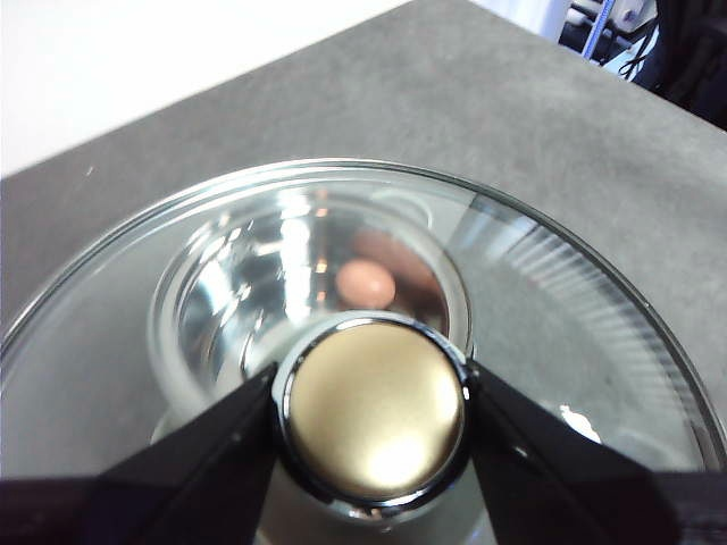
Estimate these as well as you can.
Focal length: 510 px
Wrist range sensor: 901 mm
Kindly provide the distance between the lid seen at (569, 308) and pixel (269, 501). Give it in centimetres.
14 cm.
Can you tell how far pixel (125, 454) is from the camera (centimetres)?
43 cm.
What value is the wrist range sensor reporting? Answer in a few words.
901 mm
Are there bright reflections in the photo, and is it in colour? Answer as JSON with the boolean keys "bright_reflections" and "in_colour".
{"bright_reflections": true, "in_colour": true}
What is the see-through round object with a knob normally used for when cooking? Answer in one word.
Covering
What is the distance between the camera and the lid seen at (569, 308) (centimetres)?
21 cm.
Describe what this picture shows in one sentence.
A dark gripper is at the round knob of a clear glass lid, with a shiny metal container holding a pinkish-brown, egg-like object visible through the glass, above a grey surface.
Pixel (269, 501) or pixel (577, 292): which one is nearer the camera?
Pixel (269, 501).
